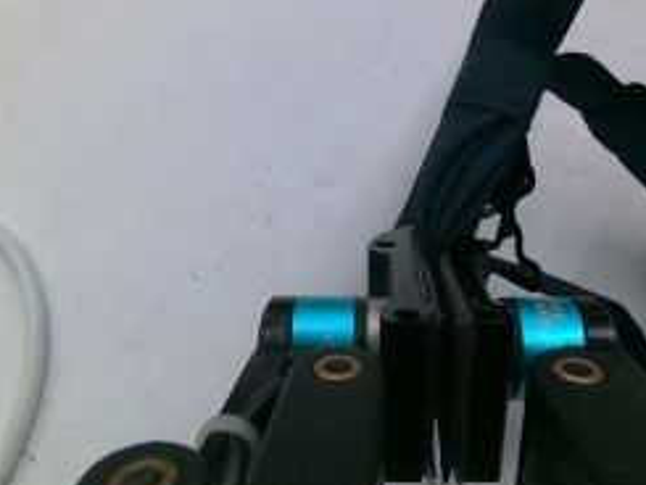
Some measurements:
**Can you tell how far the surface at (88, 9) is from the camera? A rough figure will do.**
0.25 m

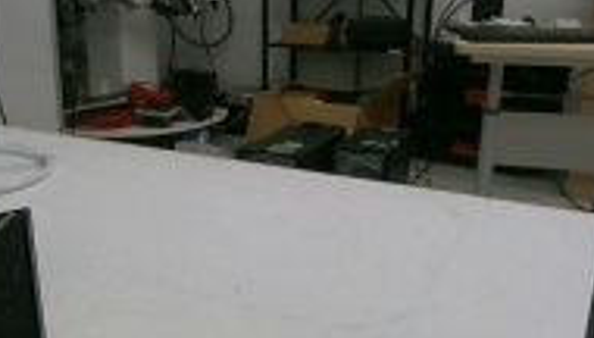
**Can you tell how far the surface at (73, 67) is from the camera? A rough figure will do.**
2.84 m

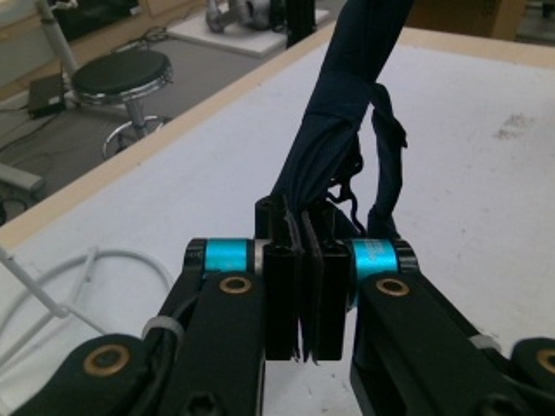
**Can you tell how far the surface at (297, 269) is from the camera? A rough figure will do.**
0.08 m

